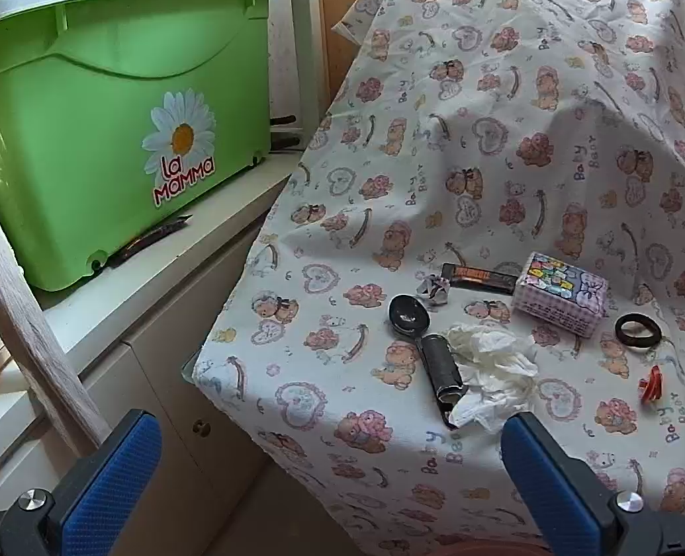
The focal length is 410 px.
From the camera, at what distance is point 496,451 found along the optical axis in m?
0.20

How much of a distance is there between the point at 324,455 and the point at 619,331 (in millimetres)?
245

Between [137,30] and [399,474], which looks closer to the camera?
[399,474]

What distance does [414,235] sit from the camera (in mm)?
357

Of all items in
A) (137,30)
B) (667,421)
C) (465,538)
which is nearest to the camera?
(667,421)

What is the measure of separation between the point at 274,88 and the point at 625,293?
584 millimetres

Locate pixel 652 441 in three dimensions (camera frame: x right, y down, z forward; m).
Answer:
(0.200, 0.101, 0.188)

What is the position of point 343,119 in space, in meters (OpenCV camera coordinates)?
(0.002, -0.181, 0.439)

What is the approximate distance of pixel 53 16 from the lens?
0.658 feet

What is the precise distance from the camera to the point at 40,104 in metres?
0.23

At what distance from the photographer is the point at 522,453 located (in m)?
0.09

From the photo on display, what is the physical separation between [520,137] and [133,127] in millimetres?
348

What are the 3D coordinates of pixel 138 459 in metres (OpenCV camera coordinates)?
(-0.052, 0.046, 0.088)

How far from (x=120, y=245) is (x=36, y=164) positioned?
13.0cm

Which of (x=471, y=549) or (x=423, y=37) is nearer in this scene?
(x=471, y=549)

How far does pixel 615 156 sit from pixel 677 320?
0.16 m

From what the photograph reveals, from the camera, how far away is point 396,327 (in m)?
0.29

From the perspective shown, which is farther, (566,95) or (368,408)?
(566,95)

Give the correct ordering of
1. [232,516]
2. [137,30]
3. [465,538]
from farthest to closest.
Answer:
[232,516] > [465,538] > [137,30]

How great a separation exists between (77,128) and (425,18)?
0.38 m

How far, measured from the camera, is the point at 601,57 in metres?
0.29

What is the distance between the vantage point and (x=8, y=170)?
22.9cm

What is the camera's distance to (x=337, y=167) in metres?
0.42
